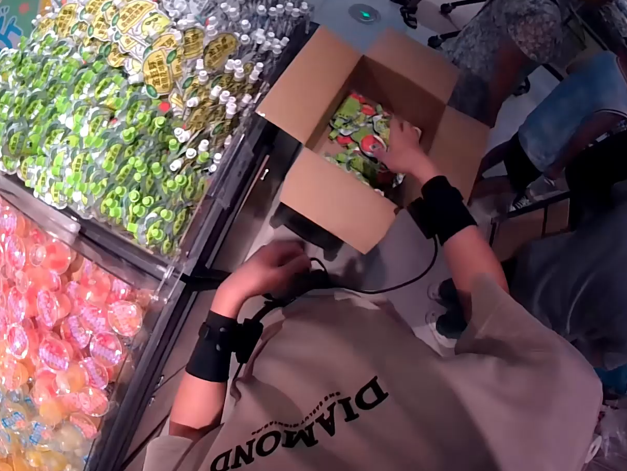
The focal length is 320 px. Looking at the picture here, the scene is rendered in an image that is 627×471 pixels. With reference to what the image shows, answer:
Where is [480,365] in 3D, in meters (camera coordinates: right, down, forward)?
(0.132, 0.097, 0.207)

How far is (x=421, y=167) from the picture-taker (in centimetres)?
50.2

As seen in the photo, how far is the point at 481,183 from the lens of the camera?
165.4 cm

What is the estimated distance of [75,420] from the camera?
46.3 cm

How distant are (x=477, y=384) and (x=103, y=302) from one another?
0.611 metres

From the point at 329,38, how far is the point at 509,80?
674 millimetres

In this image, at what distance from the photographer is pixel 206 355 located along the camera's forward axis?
1.388 feet

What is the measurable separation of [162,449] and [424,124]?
0.942 meters

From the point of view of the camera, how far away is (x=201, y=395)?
41.0 centimetres

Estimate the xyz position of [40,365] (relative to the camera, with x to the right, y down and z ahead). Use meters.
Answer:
(-0.569, 0.287, 0.452)

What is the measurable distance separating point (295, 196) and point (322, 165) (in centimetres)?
8.3

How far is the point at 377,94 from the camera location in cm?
80.2

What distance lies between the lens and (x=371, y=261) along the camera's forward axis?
5.370ft

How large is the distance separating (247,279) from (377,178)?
0.460 m

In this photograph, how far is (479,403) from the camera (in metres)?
0.178

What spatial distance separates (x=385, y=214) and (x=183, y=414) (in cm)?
51.9

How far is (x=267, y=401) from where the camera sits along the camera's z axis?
0.316 m

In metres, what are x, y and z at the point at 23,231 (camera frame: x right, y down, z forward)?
(-0.617, -0.010, 0.475)
